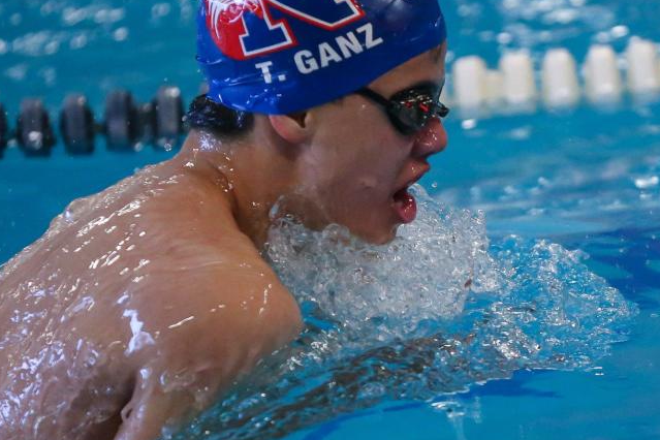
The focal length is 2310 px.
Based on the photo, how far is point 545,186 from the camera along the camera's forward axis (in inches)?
363

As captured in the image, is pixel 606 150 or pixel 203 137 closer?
pixel 203 137

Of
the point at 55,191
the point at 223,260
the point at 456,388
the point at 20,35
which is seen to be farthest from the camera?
the point at 20,35

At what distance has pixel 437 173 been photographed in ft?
32.9

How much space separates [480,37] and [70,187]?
385 cm

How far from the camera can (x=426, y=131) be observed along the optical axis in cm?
470

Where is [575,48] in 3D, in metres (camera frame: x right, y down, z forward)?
(1.35, -0.95, 12.70)

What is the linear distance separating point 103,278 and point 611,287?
223cm

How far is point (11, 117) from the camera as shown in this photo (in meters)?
11.4

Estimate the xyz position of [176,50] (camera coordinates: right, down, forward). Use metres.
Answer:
(-0.88, -0.97, 13.12)

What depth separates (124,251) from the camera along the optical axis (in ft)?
13.0

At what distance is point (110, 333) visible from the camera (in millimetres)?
3742

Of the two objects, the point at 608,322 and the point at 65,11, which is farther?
the point at 65,11

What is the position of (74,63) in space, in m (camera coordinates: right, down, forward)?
(-1.43, -0.87, 12.88)

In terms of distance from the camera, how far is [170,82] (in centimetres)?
1231

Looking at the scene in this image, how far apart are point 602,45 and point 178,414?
9057mm

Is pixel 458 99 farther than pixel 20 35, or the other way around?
pixel 20 35

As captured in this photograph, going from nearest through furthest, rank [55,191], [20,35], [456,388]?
1. [456,388]
2. [55,191]
3. [20,35]

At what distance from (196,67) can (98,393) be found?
29.8 feet

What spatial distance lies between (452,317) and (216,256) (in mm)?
1511

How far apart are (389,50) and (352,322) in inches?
26.6

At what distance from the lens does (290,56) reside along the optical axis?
4.67 meters

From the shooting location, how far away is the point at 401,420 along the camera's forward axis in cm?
449
